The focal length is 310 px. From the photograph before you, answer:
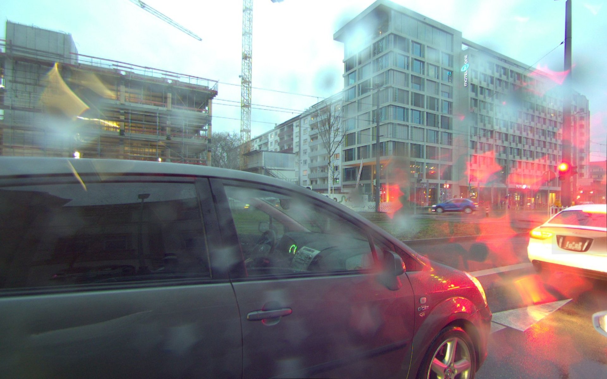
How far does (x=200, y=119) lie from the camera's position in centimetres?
4585

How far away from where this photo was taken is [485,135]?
66.4m

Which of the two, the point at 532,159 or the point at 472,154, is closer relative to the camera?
the point at 472,154

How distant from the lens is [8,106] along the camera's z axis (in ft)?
108

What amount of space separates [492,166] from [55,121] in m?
76.1

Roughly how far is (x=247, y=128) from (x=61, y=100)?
33.9 meters

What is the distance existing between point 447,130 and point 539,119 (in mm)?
33688

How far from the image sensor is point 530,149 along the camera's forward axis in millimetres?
75748

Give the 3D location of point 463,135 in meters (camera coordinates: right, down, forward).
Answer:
(32.03, -11.14, 63.34)

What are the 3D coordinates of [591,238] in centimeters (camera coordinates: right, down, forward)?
(455, 71, 495)

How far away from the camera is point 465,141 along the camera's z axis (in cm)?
6307

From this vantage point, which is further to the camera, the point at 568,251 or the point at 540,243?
the point at 540,243

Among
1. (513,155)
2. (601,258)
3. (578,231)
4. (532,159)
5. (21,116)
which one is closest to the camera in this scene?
(601,258)

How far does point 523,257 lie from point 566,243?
0.72 metres

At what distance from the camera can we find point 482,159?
66535 millimetres

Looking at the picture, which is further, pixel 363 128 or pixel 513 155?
pixel 513 155

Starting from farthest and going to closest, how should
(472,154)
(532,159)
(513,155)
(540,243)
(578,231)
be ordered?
(532,159), (513,155), (472,154), (540,243), (578,231)

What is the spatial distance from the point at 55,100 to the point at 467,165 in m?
67.4

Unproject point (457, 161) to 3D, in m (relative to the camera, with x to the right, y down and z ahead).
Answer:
(31.35, -6.05, 64.27)

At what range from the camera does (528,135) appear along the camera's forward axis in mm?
75134

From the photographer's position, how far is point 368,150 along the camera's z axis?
59.5m

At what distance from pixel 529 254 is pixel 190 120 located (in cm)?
4759

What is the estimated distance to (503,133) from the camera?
2791 inches
